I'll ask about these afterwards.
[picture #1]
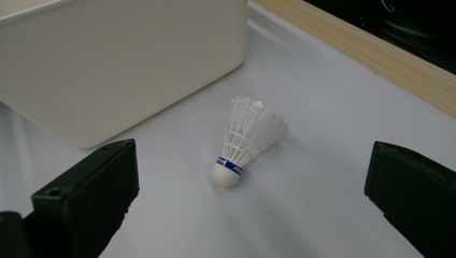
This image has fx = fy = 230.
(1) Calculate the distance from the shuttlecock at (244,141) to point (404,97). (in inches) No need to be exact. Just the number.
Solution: 8
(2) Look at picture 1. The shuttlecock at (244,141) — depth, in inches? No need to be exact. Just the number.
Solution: 8
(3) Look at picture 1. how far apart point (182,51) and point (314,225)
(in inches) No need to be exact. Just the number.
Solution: 8
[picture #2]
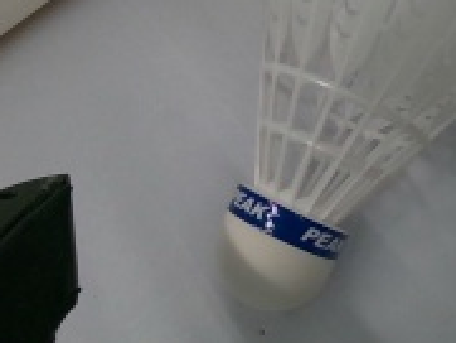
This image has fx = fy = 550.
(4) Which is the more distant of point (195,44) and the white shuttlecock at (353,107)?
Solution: point (195,44)
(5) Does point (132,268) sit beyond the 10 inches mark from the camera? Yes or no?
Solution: No.
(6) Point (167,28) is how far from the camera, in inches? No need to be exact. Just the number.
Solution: 7
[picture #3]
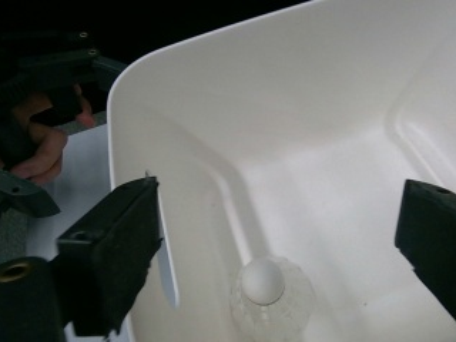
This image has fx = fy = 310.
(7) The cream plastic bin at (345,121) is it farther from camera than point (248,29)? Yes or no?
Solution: Yes.
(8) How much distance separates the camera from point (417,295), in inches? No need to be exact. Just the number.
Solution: 9
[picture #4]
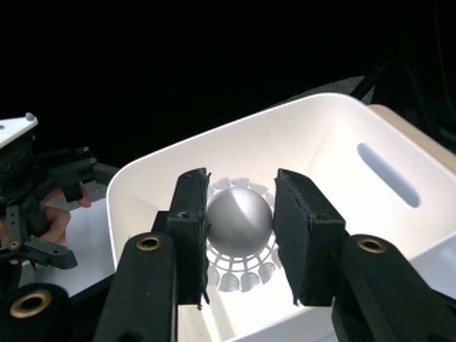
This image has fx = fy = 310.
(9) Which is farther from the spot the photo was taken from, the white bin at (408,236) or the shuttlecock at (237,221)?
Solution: white bin
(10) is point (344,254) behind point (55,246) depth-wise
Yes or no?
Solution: No.
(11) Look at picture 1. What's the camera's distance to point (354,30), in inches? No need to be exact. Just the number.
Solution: 15
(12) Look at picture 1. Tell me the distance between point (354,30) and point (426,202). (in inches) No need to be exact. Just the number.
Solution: 16
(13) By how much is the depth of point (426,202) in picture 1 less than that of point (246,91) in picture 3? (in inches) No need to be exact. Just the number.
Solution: 6
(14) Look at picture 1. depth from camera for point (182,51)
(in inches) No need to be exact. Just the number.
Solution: 9
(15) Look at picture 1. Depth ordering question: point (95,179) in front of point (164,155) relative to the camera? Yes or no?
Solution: Yes.
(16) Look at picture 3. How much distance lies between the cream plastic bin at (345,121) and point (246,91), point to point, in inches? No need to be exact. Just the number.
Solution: 4
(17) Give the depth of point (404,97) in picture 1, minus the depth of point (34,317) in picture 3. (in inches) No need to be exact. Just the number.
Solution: 9
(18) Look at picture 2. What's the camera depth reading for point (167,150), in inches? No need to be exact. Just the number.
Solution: 6
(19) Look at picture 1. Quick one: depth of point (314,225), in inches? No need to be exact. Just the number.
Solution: 8
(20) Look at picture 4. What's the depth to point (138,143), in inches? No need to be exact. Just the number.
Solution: 44
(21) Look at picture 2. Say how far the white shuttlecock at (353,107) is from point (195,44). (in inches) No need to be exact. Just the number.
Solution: 3
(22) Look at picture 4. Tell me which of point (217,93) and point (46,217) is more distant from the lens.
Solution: point (217,93)
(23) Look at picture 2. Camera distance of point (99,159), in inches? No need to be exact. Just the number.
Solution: 6
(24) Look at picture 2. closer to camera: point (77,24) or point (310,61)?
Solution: point (310,61)
